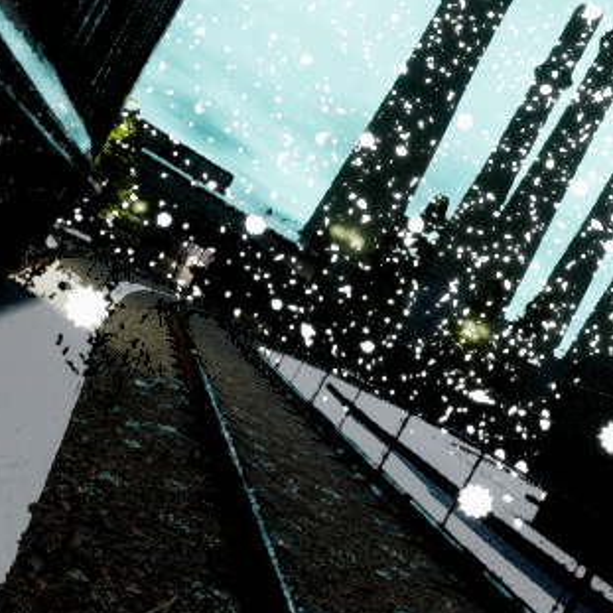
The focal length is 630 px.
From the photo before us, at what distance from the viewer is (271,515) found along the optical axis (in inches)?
151

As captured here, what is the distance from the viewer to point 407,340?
2602 inches

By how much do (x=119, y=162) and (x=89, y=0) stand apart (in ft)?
161

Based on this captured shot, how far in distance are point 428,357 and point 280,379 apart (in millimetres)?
50374

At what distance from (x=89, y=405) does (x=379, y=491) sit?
3.22 m

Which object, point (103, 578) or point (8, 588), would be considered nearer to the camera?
point (8, 588)

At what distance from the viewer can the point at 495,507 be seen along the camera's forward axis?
39.7 feet

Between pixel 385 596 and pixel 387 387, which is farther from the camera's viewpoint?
pixel 387 387

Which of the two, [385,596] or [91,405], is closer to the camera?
[385,596]

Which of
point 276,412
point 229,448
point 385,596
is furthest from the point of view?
point 276,412

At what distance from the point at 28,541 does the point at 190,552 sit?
0.67m

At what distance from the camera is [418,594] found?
3917 mm

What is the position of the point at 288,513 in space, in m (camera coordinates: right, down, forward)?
(-0.12, 1.39, 4.11)

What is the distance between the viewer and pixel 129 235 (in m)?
50.6

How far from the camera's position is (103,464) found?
3303 millimetres

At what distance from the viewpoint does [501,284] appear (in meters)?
59.3

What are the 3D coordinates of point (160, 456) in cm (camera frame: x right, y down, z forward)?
(-89, 93, 380)

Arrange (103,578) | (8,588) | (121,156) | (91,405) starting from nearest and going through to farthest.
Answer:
(8,588) < (103,578) < (91,405) < (121,156)

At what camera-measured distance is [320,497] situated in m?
5.04

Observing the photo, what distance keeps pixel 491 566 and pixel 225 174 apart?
5096 cm

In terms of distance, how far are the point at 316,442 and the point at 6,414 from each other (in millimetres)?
4946

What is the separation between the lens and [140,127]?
1844 inches

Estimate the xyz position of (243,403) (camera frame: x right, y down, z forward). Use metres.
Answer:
(-0.78, 1.22, 7.69)
